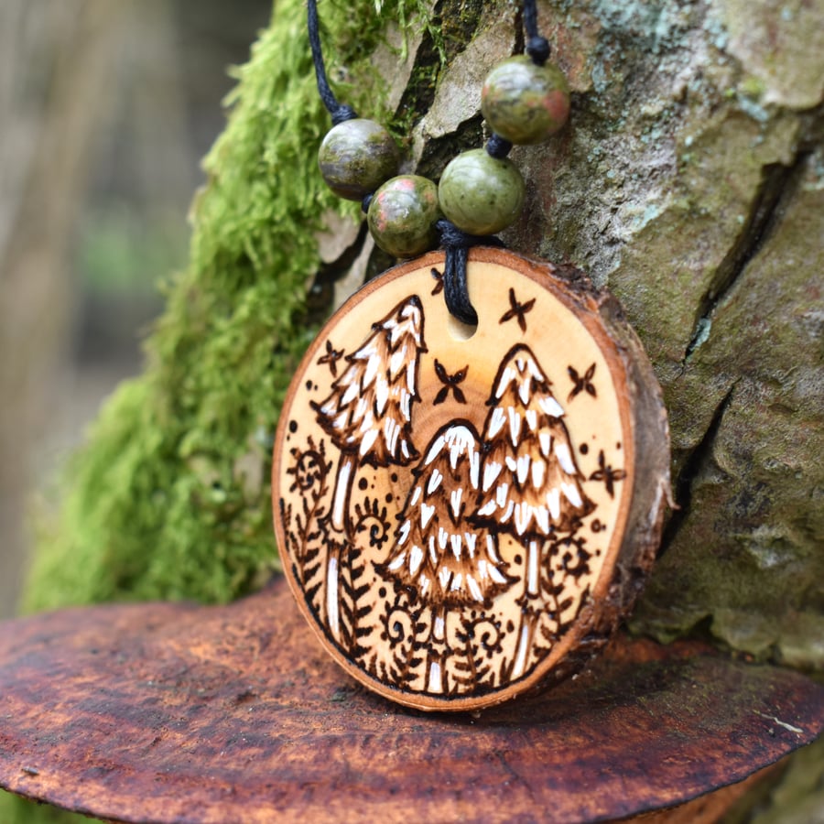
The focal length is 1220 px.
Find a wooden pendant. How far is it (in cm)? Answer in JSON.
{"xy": [471, 479], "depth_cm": 12.4}
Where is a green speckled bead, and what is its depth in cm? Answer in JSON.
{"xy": [525, 100], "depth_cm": 11.7}
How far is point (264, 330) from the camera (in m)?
0.16
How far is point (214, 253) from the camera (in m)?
0.17
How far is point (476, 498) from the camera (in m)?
0.12
